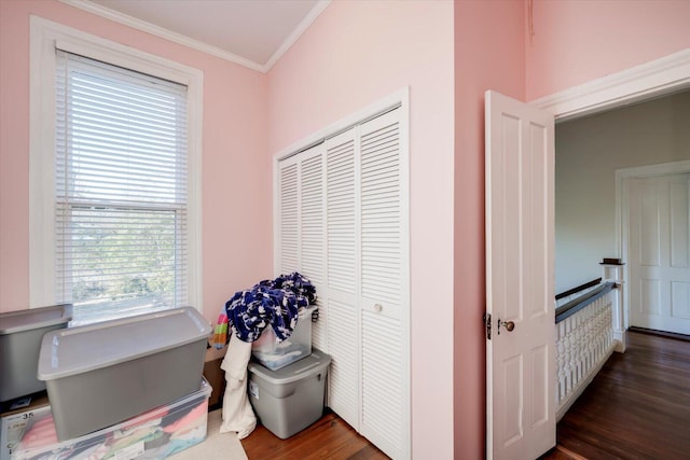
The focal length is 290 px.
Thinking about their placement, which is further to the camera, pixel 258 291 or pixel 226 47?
pixel 226 47

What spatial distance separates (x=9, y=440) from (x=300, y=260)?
5.96 ft

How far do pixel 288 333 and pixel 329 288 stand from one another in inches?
16.6

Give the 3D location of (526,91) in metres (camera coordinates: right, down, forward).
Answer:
(1.08, -0.82, 1.69)

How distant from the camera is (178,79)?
93.0 inches

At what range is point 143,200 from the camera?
7.29 feet

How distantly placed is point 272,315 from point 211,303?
92cm

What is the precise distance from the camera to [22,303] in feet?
5.91

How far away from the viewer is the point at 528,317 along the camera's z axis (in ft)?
5.09

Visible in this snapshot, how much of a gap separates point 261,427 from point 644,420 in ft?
8.88

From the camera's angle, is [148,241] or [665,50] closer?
[665,50]

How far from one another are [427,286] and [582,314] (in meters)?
1.92

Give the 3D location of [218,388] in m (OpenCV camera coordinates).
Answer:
(-1.05, 1.32, 2.37)

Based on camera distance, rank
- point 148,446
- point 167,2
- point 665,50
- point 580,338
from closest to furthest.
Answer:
1. point 665,50
2. point 148,446
3. point 167,2
4. point 580,338

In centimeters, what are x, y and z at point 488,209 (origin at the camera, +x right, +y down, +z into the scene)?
(69, -10, 137)

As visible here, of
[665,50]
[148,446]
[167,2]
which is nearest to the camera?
[665,50]

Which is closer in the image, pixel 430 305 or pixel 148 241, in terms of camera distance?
pixel 430 305

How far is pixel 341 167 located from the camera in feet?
6.44

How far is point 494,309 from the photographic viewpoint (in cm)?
138

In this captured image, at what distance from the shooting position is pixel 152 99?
90.0 inches

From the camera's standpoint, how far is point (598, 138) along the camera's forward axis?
3.94 m

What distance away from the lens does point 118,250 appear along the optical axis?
6.97 feet

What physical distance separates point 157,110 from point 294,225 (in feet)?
4.70
